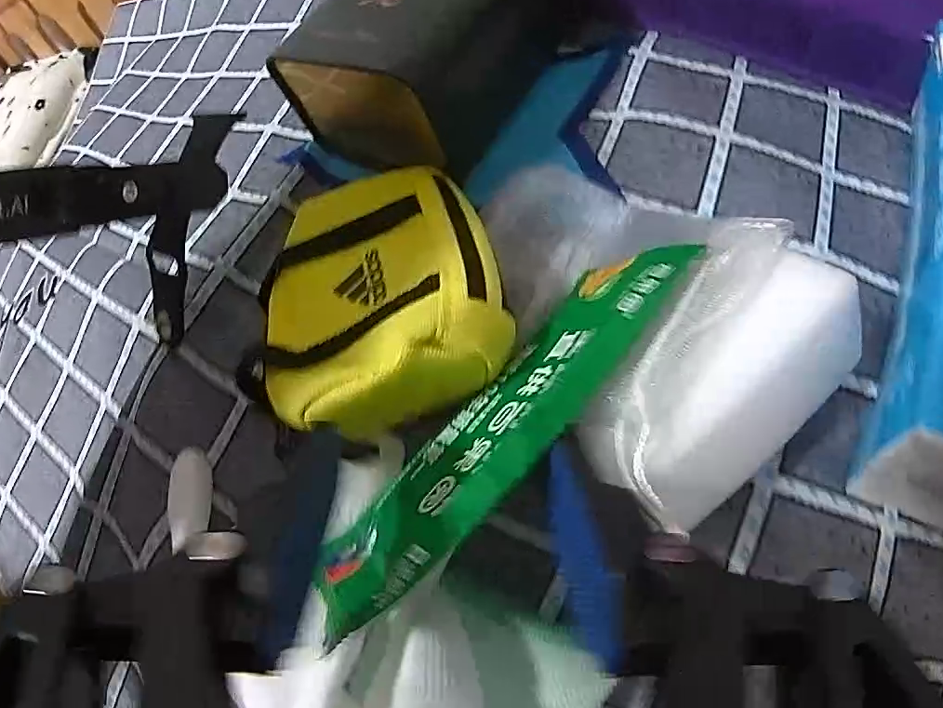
How wide does the hand have to open to take the yellow pouch? Give it in cm.
About 8 centimeters across.
Which one is less deep in the scene, the green packet at 448,487 or the yellow pouch?
The green packet is in front.
